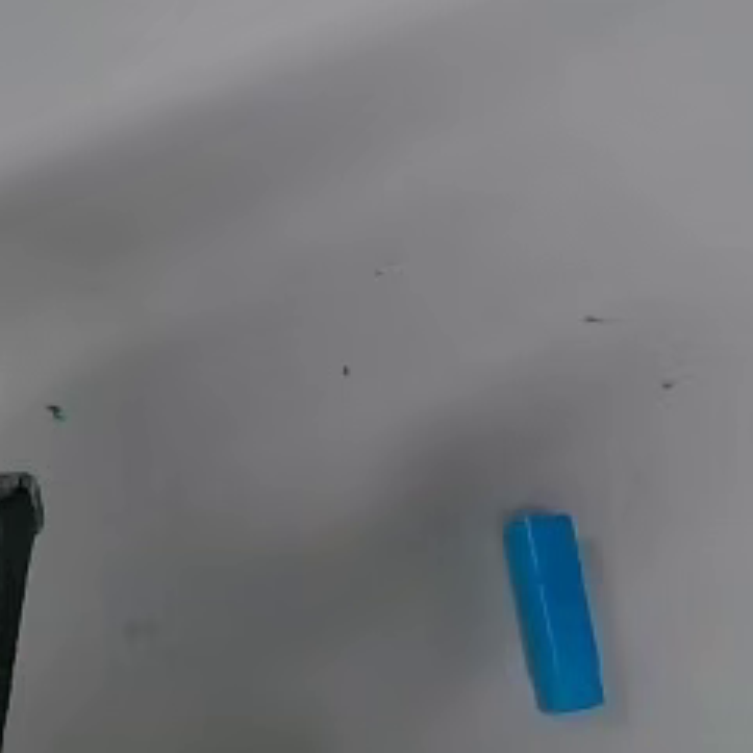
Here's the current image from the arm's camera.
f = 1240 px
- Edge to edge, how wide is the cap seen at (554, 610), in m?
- Approx. 0.012 m
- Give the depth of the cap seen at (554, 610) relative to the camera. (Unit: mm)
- Approx. 189 mm
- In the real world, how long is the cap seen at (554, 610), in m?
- Approx. 0.032 m
